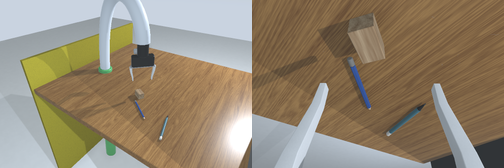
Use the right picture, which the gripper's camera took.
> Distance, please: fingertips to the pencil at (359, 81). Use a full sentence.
The gap from the gripper tips to the pencil at (359, 81) is around 13.1 centimeters.
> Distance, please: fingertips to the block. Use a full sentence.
The gap from the gripper tips to the block is around 6.6 centimeters.
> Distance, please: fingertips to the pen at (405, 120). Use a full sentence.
The gap from the gripper tips to the pen at (405, 120) is around 24.5 centimeters.
